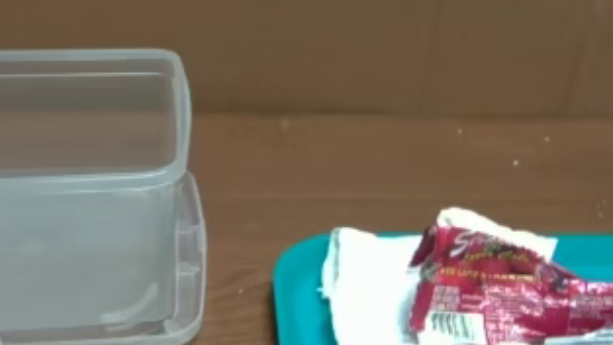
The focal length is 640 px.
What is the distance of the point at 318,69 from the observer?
60.2cm

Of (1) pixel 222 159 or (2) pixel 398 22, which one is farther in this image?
(2) pixel 398 22

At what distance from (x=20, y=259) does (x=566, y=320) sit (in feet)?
0.912

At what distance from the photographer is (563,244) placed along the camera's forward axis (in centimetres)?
42.5

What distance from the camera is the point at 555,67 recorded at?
2.055 feet

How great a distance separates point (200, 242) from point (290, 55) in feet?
0.801

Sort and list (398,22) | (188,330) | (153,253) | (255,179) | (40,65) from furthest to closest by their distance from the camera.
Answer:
(398,22) → (255,179) → (40,65) → (188,330) → (153,253)

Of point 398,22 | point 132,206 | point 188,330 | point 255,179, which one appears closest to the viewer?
point 132,206

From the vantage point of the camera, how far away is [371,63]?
1.985 feet

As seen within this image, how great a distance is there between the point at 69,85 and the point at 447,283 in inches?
11.04

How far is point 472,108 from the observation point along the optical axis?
0.638 m

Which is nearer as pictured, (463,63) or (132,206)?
(132,206)

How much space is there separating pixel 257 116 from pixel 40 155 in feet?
0.714

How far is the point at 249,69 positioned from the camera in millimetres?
595

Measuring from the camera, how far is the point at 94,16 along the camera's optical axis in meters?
0.556

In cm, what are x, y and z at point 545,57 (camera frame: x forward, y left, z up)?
(62.1, -22.2, 10.7)

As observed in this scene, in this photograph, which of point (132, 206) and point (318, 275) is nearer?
point (132, 206)

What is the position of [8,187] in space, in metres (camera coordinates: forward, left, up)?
(0.270, 0.131, -0.006)

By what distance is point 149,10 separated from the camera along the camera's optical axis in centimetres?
55.8

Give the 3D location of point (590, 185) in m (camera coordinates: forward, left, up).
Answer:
(0.530, -0.226, -0.011)

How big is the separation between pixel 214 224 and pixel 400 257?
0.448ft

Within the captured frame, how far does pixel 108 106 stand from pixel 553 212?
0.334m

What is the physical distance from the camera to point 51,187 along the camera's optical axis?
0.273 m
